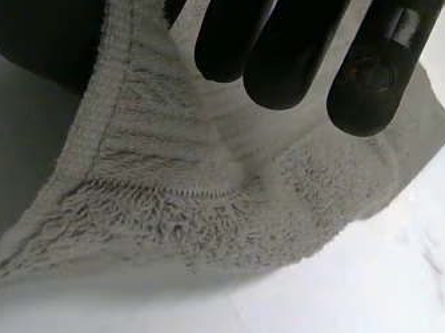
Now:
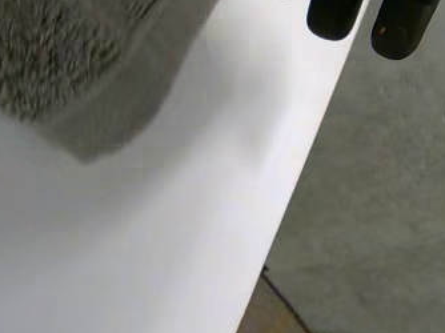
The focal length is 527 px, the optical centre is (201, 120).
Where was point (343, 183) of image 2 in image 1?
out of view
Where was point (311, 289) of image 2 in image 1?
out of view
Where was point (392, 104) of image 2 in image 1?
out of view
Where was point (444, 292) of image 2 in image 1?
out of view
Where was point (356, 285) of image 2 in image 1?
out of view
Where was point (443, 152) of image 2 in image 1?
out of view
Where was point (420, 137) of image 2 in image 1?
out of view
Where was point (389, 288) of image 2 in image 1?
out of view
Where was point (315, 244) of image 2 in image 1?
out of view
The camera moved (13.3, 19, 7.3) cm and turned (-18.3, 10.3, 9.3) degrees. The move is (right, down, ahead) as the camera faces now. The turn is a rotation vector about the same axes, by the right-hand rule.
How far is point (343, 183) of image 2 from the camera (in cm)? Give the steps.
Same point in image 1: out of view, so can't triangulate
Estimated depth ~ 92.2 cm
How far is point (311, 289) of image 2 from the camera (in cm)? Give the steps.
Same point in image 1: out of view, so can't triangulate
Estimated depth ~ 113.4 cm
